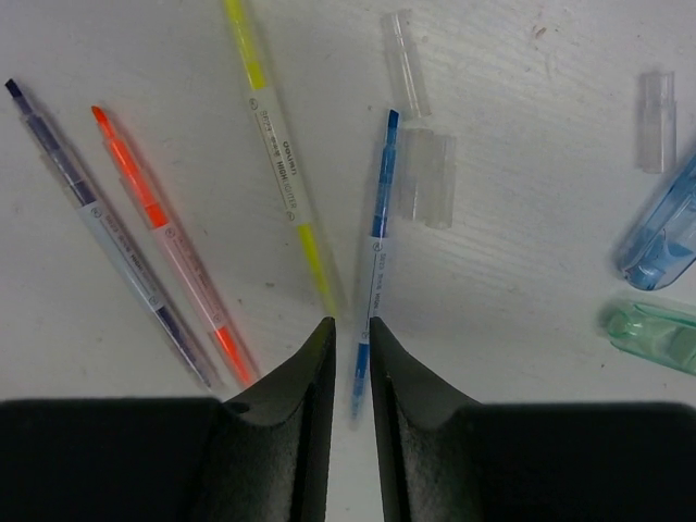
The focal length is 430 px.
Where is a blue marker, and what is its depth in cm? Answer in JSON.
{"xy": [104, 225], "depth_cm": 16.0}
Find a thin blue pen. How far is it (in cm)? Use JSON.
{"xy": [375, 252], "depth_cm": 17.1}
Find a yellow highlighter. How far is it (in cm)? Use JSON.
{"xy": [264, 106], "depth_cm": 14.4}
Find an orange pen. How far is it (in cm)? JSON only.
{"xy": [179, 252], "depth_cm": 16.6}
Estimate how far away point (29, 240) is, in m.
0.168
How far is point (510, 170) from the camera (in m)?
0.157
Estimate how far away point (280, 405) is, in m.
0.080
